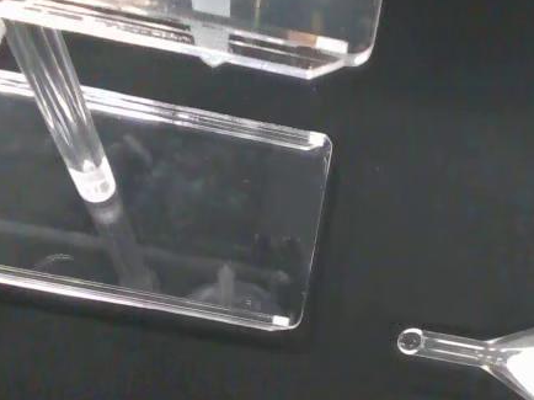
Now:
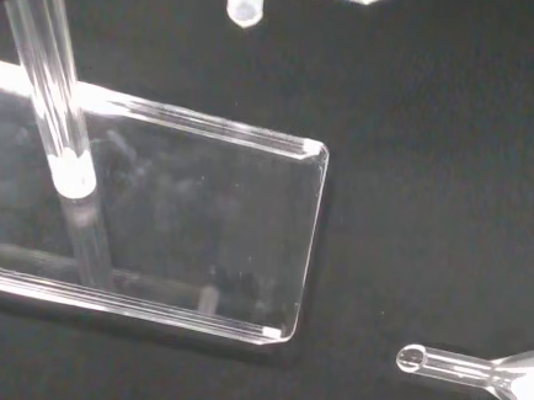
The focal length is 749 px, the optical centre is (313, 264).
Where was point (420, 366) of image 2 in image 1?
[418, 348]
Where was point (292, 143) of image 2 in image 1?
[298, 136]
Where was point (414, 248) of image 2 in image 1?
[416, 232]
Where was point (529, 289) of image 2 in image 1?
[528, 268]
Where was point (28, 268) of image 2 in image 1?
[60, 269]
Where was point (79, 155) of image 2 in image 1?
[97, 164]
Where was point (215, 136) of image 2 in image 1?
[226, 132]
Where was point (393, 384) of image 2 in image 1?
[396, 364]
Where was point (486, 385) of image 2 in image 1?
[481, 364]
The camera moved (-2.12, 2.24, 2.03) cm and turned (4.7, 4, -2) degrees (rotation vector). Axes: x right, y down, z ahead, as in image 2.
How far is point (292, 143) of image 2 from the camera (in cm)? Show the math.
Match in image 1: (298, 136)
Lens distortion: small
With the camera's turn undone = (298, 136) rotated by (-4.7, -4, 2) degrees = (249, 197)
Parallax in y = 197 − 143 = 54 px
Pixels from centre = 197 − 264 = -67 px
Depth = (focal length × move down − pixels from centre × move ahead) / parallax = (749 × 2.24 − (-67) × 2.03) / 54 = (1677.76 − (-136.01)) / 54 = 1813.77 / 54 = 33.6 cm
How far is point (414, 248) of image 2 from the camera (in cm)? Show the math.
Match in image 1: (416, 232)
Lens distortion: small
With the camera's turn undone = (416, 232) rotated by (-4.7, -4, 2) degrees = (363, 296)
Parallax in x = 363 − 414 = -51 px
Pixels from centre = 363 − 313 = 50 px
Depth = (focal length × move right − pixels from centre × move ahead) / parallax = (749 × (-2.12) − 50 × 2.03) / (-51) = (-1587.88 − 101.5) / (-51) = -1689.38 / (-51) = 33.1 cm
